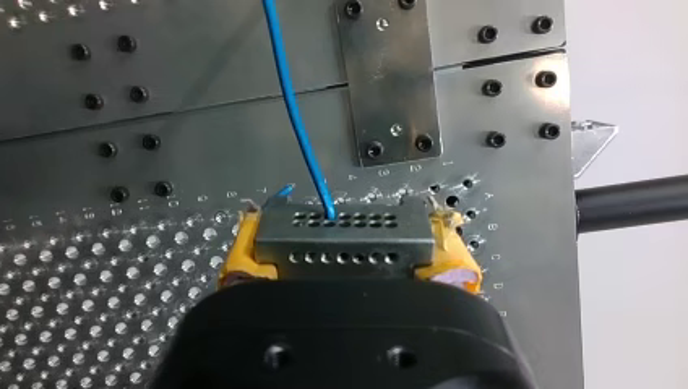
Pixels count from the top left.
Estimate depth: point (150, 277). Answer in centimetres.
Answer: 33.8 cm.
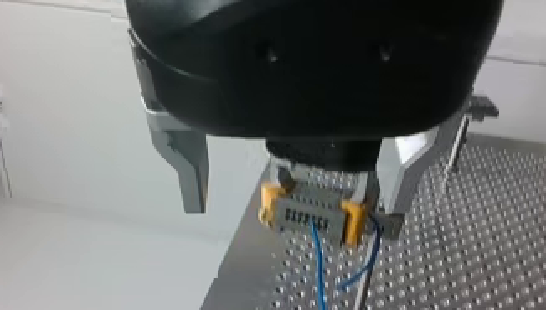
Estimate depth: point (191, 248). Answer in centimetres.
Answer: 157.9 cm.
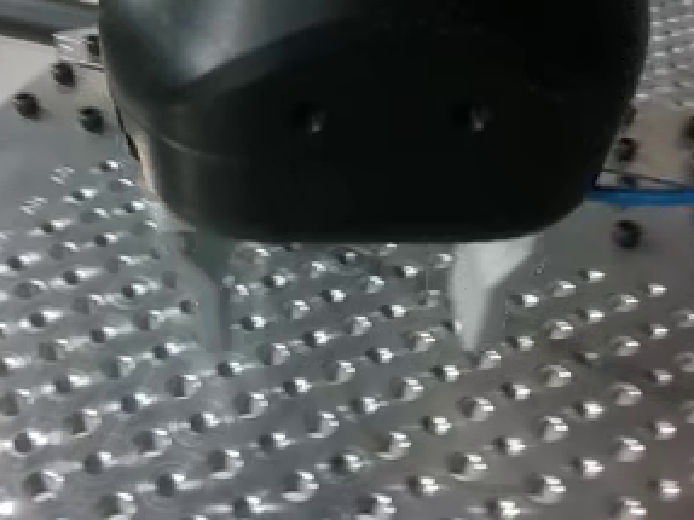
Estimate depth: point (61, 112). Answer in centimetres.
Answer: 30.5 cm.
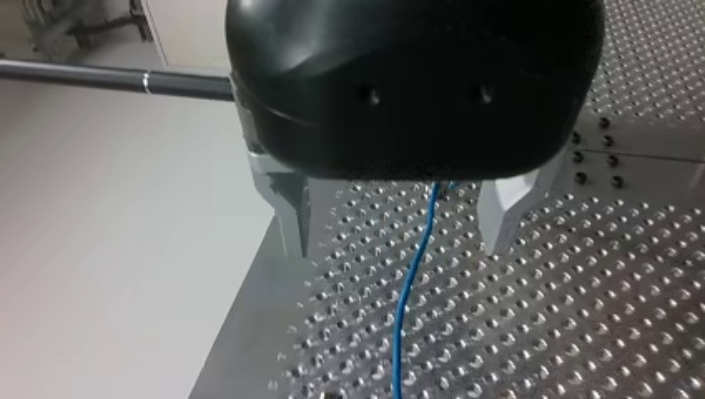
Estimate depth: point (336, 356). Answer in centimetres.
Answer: 33.3 cm.
